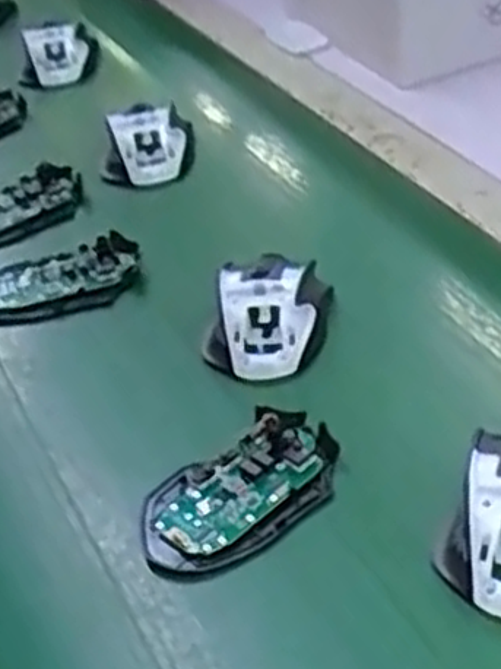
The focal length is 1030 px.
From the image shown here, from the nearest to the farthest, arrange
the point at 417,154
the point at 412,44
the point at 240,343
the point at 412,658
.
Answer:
the point at 412,658, the point at 240,343, the point at 417,154, the point at 412,44

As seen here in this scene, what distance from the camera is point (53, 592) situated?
0.507 meters

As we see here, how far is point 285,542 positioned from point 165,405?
18.2 centimetres

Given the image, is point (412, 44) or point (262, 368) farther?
point (412, 44)

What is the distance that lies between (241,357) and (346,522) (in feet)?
0.477

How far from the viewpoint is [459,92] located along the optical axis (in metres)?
0.916

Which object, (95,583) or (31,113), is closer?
(95,583)

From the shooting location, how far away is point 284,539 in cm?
50.7

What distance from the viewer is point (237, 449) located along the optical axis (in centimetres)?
54.9

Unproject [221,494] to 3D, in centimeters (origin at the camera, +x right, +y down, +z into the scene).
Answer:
(-1.5, 8.2, 52.8)

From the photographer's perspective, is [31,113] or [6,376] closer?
[6,376]

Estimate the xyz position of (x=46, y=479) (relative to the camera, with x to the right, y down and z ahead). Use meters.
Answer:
(-0.112, 0.080, 0.569)

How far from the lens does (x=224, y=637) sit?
46.7 cm

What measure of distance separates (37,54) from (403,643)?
0.728 metres

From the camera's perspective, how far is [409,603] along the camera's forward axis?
45.7 cm

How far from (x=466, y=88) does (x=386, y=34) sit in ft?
0.295

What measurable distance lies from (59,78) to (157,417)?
18.76 inches

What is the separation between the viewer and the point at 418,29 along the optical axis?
93.2 cm

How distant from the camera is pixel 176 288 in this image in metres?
0.723

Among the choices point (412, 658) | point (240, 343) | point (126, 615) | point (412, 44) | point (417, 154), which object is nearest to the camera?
point (412, 658)

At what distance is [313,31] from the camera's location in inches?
39.72

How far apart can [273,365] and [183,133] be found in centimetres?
30.5

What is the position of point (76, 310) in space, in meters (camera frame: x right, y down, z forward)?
(-0.116, -0.015, 0.708)
